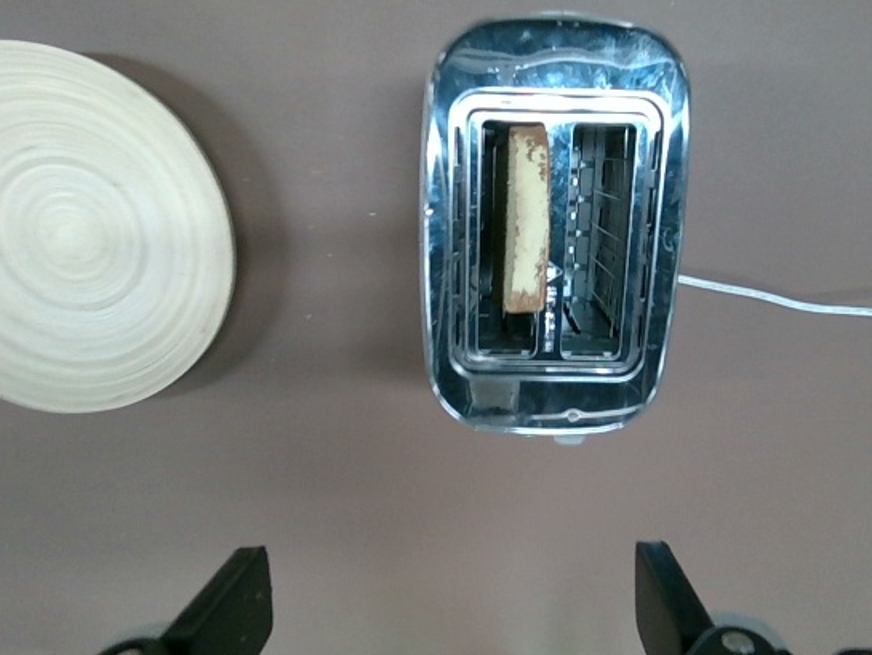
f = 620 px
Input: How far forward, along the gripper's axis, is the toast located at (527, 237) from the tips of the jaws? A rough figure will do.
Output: 18 centimetres
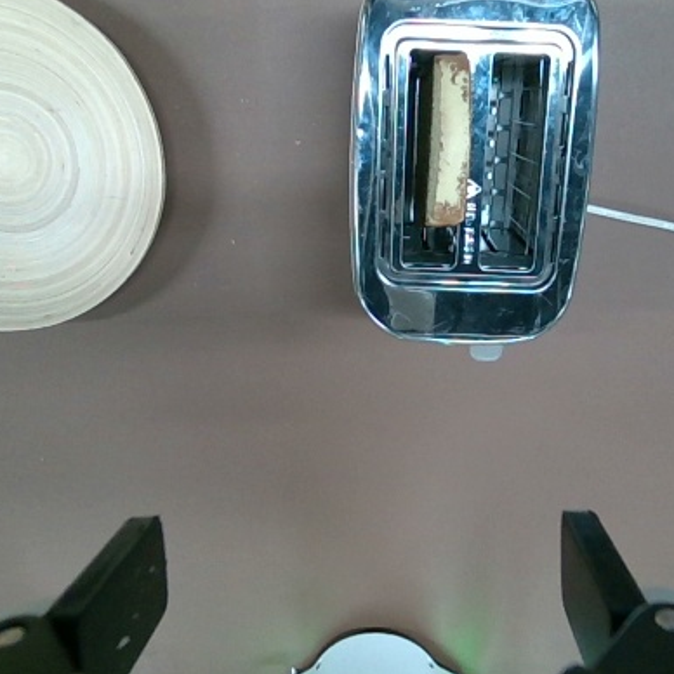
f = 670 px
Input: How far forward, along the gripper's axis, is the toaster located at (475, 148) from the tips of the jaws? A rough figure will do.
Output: 28 centimetres
